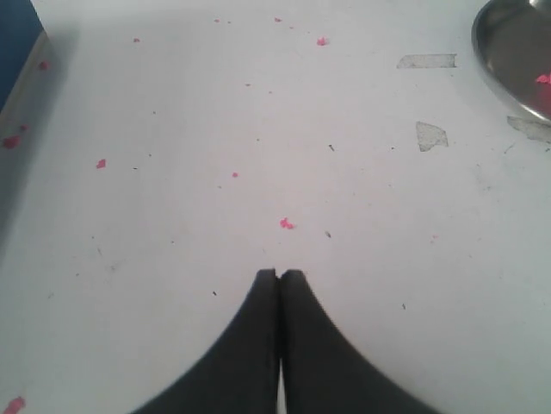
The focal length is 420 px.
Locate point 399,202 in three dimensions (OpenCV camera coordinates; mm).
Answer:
(78, 9, 266)

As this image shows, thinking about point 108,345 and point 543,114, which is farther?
point 543,114

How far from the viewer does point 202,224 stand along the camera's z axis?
0.843 ft

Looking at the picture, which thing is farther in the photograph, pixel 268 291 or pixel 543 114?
pixel 543 114

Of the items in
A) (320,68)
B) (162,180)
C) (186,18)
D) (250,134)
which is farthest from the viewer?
(186,18)

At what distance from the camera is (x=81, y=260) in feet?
0.795

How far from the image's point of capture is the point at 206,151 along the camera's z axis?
29.9 cm

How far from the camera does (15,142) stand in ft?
1.017

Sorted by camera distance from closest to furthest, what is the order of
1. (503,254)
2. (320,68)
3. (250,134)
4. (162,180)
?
(503,254) < (162,180) < (250,134) < (320,68)

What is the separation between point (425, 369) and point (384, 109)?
192mm

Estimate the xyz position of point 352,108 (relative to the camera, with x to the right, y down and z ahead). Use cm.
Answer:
(6.0, -6.1, 32.6)

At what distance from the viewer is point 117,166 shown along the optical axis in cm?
29.2

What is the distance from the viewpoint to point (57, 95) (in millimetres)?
346

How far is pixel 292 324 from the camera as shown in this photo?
86mm

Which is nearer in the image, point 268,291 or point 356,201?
point 268,291

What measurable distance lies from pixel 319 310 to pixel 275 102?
0.849ft

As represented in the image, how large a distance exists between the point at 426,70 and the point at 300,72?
0.104 m

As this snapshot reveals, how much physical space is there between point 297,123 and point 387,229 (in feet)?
0.358

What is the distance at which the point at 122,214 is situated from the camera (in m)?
0.264

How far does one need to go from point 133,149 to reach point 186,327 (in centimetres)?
14.2

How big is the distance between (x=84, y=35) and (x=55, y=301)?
27.9cm

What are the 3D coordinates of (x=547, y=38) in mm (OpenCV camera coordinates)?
(239, -131, 374)

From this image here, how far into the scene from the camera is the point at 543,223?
9.95 inches
